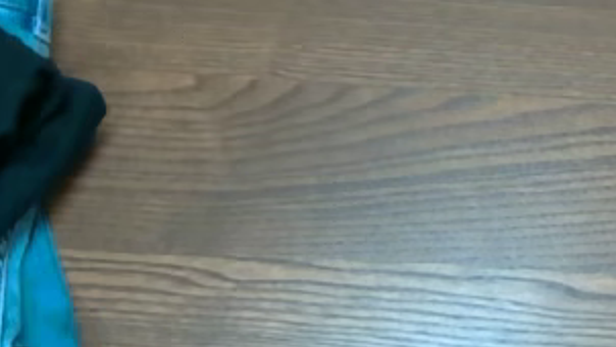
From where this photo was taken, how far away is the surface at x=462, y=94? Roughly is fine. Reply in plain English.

Approximately 17 inches.

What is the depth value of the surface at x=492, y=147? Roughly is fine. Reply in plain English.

It's about 16 inches away.

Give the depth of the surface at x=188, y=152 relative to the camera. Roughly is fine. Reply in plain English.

It's 16 inches away.

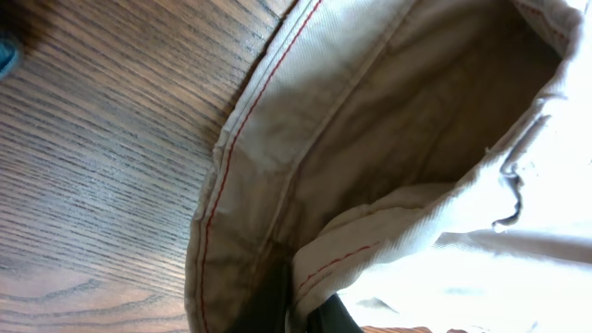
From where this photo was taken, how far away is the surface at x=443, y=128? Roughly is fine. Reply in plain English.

Approximately 5 inches.

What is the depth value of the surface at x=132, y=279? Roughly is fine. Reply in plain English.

It's about 6 inches away.

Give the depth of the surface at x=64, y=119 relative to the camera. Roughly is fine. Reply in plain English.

It's 4 inches away.

